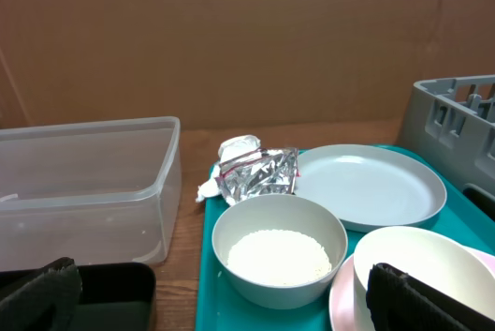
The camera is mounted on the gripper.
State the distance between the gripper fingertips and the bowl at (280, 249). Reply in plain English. Right now, the bowl at (280, 249) is 8.8 inches from the gripper tips.
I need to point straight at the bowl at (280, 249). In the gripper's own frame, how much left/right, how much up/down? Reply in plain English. Aligning the claw with the bowl at (280, 249) in gripper coordinates takes 2.2 inches to the right and 5.4 inches down.
